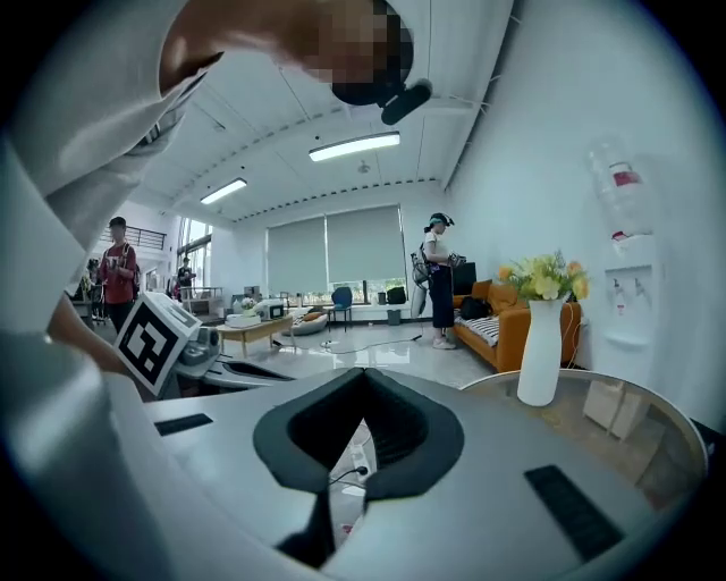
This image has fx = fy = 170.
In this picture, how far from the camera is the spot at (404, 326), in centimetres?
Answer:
312.7 cm
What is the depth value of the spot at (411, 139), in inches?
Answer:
80.7 in
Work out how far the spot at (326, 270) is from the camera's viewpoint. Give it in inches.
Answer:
153.1 in
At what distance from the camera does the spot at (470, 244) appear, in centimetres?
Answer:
253.3 cm
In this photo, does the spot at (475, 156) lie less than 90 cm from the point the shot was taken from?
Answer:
no
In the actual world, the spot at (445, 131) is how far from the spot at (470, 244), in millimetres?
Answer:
1777 mm
